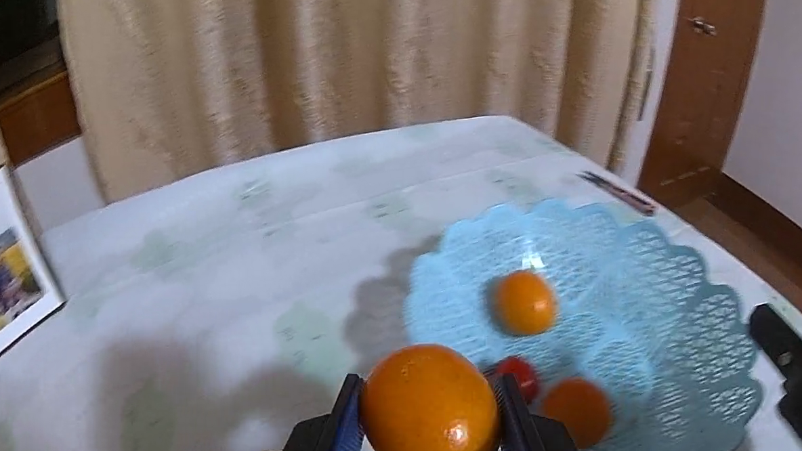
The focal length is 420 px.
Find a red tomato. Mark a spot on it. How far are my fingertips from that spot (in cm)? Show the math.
Where the fingertips would meet: at (429, 386), depth ≈ 13.1 cm
Red tomato: at (530, 376), depth ≈ 21.3 cm
Ahead = object depth − fingertip depth = 21.3 − 13.1 = 8.2 cm
Right of the fingertips ≈ 5.3 cm
Down from the fingertips ≈ 1.8 cm
Distance = √(ahead² + right² + down²) = √(8.2² + 5.3² + 1.8²) = 9.9 cm
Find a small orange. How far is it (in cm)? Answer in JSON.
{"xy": [428, 410], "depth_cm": 9.7}
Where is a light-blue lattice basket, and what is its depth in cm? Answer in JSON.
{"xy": [646, 328], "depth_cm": 26.4}
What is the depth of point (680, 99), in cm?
133.5
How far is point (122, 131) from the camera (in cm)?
47.7
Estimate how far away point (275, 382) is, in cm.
23.6
